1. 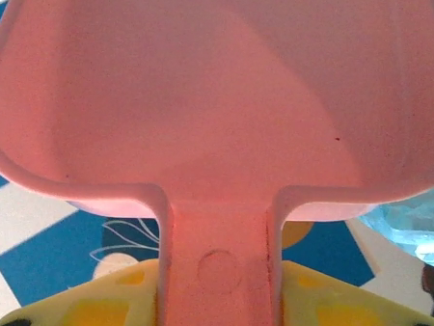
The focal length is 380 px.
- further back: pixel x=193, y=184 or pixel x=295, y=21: pixel x=295, y=21
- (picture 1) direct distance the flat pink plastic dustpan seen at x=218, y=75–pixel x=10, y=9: 71 mm
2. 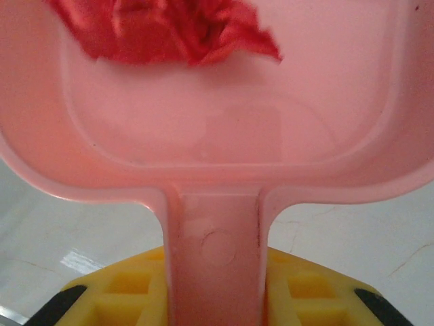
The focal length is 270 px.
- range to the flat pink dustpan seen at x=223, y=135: 100 mm
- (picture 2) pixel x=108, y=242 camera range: 318 mm
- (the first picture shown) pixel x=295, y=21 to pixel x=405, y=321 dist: 113 mm
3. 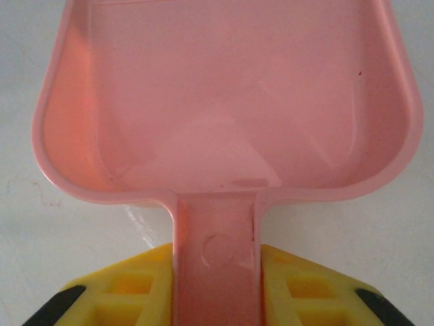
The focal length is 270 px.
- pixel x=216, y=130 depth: 122 mm
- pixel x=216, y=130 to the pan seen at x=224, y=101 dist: 14 mm
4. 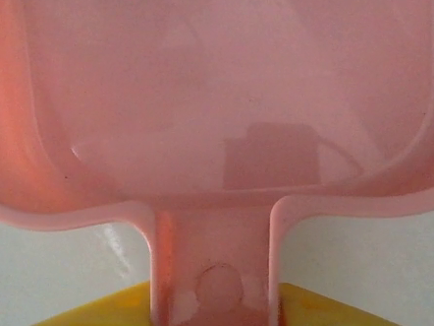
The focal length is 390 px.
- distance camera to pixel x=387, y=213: 73 mm
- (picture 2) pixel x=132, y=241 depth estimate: 318 mm
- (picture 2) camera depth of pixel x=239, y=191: 68 mm
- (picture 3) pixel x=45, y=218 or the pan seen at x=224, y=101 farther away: pixel x=45, y=218
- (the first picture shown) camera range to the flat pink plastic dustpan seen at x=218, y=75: 137 mm
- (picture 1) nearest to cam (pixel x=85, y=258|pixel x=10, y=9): pixel x=10, y=9
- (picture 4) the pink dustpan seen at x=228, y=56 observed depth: 117 mm
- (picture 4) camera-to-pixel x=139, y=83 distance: 119 mm
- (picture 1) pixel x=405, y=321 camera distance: 69 mm
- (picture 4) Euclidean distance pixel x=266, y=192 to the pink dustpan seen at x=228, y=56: 42 mm
